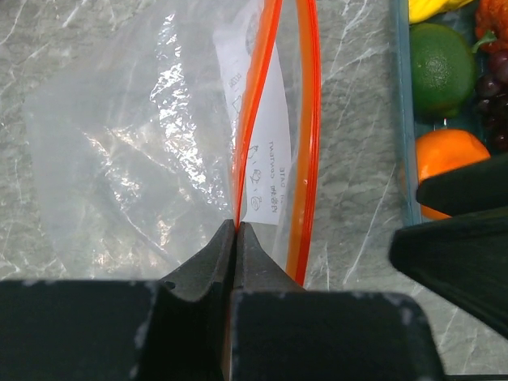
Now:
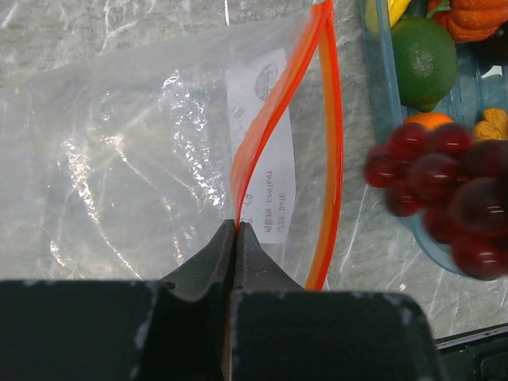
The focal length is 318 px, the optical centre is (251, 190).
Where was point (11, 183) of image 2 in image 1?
[52, 158]
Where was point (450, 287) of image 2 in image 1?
[467, 321]
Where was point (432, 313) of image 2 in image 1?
[443, 345]
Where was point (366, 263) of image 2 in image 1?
[373, 280]
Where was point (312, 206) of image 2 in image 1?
[321, 213]
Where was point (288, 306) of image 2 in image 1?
on the gripper
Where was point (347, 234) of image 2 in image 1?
[354, 247]
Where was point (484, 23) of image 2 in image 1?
out of view
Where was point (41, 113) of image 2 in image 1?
[84, 100]
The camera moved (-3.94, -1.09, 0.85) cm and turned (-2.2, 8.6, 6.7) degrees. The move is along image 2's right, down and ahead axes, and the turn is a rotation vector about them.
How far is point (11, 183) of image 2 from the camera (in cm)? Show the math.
Match in image 1: (52, 158)
Lens distortion: small
Corrected for the turn = (52, 158) rotated by (2.2, -8.6, -6.7) degrees = (-26, 170)
Parallax in x = -26 − 11 = -37 px
Pixels from centre = -26 − 251 = -277 px
Depth = (focal length × move right − pixels from centre × move ahead) / parallax = (318 × (-3.94) − (-277) × 0.85) / (-37) = (-1252.92 − (-235.45)) / (-37) = -1017.47 / (-37) = 27.5 cm
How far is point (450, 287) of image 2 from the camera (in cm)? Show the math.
Match in image 1: (467, 321)
Lens distortion: small
Corrected for the turn = (467, 321) rotated by (2.2, -8.6, -6.7) degrees = (412, 276)
Parallax in x = 412 − 450 = -38 px
Pixels from centre = 412 − 251 = 161 px
Depth = (focal length × move right − pixels from centre × move ahead) / parallax = (318 × (-3.94) − 161 × 0.85) / (-38) = (-1252.92 − 136.85) / (-38) = -1389.77 / (-38) = 36.6 cm
